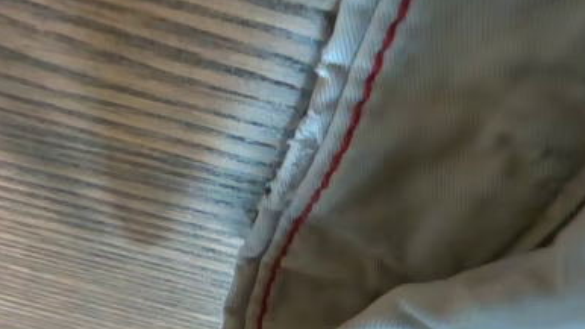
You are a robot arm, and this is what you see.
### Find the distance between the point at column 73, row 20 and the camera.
Maybe 6.8 centimeters.

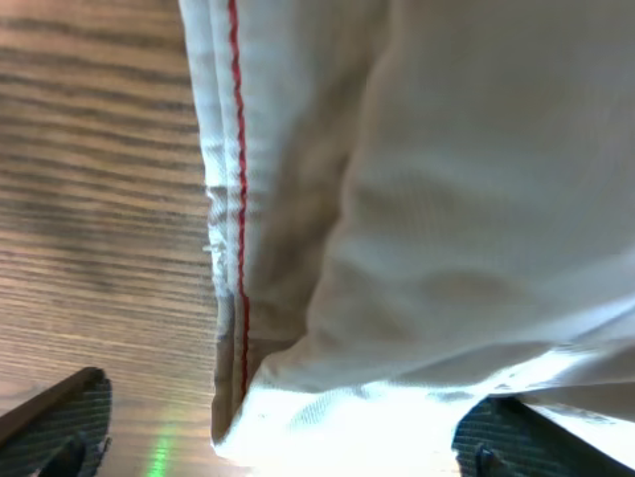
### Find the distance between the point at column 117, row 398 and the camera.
Maybe 14.3 centimeters.

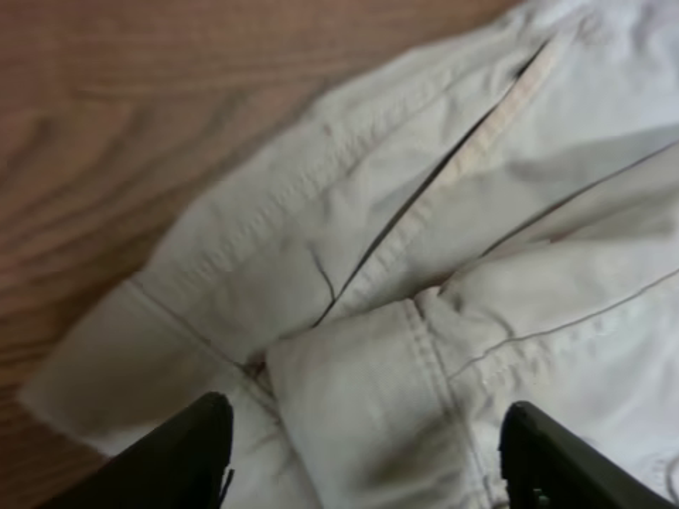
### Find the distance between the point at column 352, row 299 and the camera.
Maybe 16.5 centimeters.

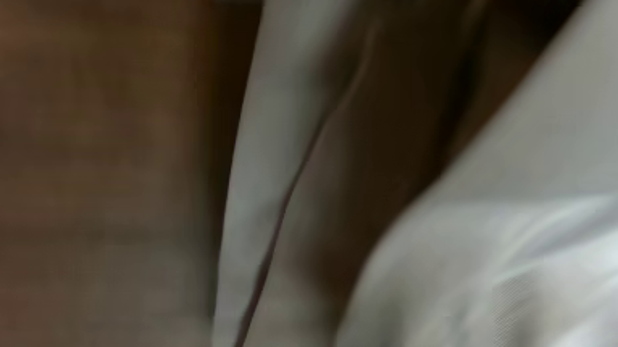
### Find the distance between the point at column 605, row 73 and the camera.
Maybe 18.2 centimeters.

